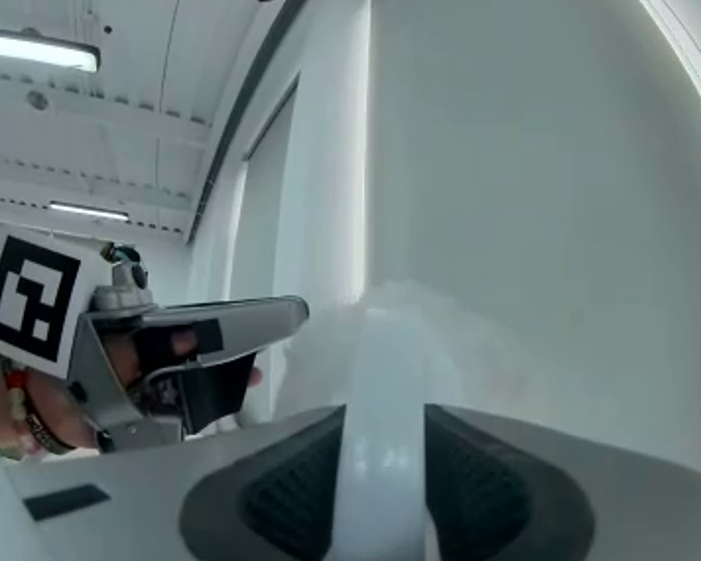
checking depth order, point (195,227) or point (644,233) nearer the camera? Point (644,233)
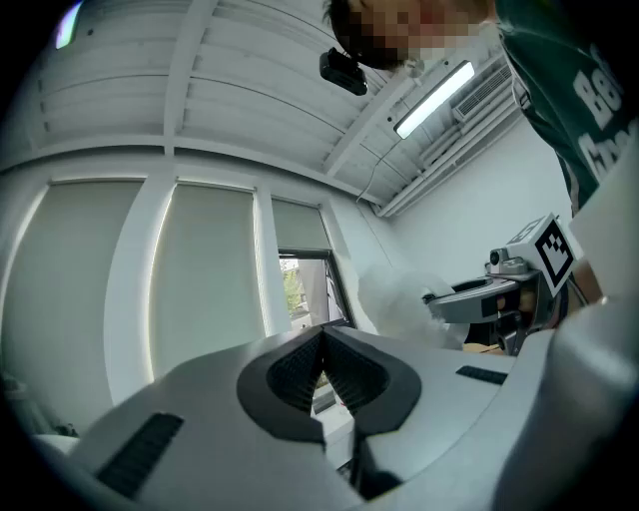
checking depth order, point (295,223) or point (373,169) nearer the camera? Point (295,223)
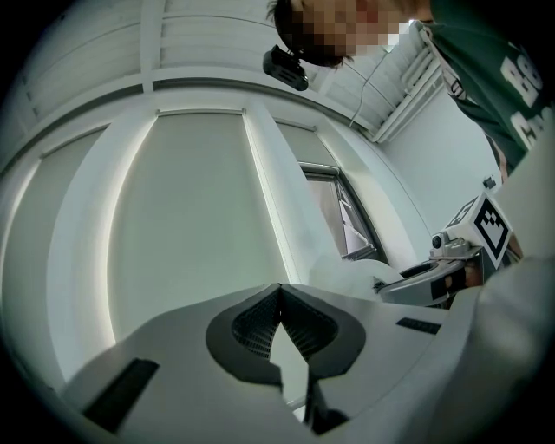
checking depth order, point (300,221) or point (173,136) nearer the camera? Point (300,221)
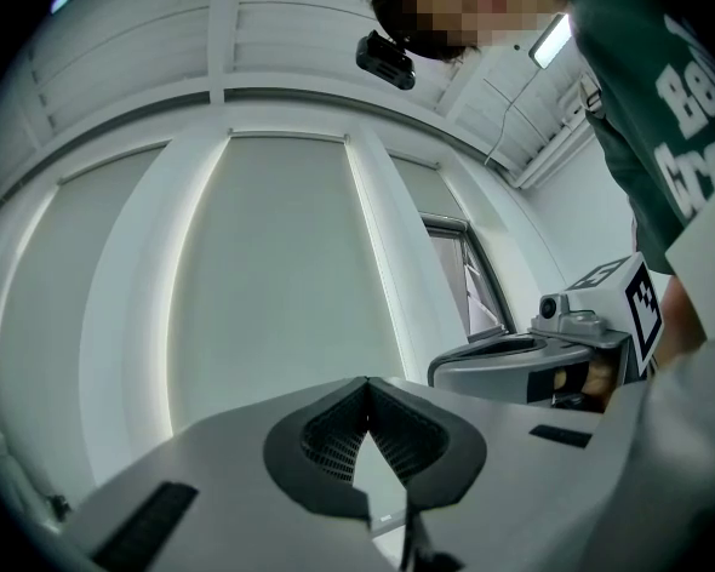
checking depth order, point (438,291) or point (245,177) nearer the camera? Point (438,291)
